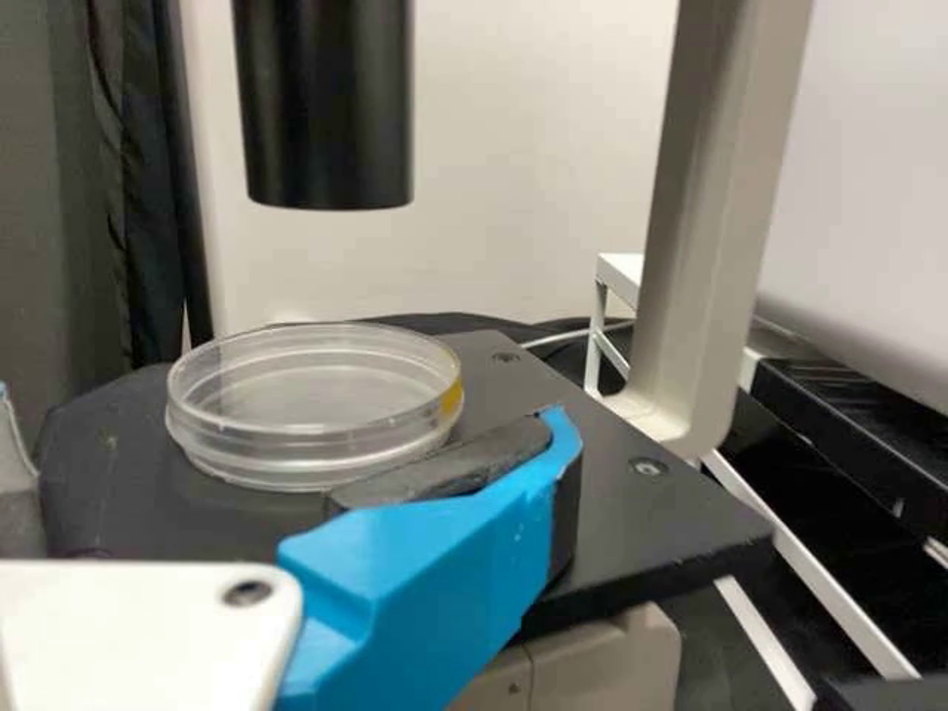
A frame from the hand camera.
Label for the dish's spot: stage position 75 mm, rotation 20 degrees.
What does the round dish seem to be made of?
It seems to be made of clear plastic.

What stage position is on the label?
75 mm

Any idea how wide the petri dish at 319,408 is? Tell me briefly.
I'd put it at 9.0 cm.

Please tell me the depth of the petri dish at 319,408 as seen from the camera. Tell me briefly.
It's 20.4 cm away.

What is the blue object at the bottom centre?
It is a finger of the gripper.

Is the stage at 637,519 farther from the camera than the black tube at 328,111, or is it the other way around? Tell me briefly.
It's the stage.

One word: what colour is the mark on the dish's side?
Yellow

